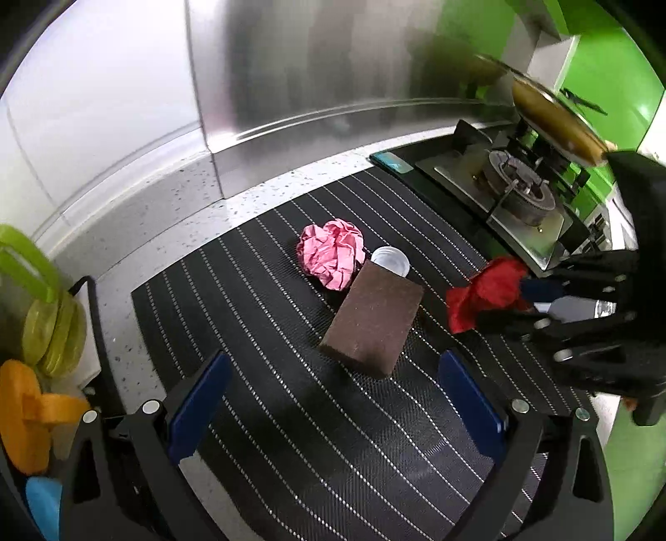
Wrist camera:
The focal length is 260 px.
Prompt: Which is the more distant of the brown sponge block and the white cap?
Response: The white cap

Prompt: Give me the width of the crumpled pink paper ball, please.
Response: Around 4.9 cm

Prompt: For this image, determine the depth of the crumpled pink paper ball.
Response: Around 18.7 cm

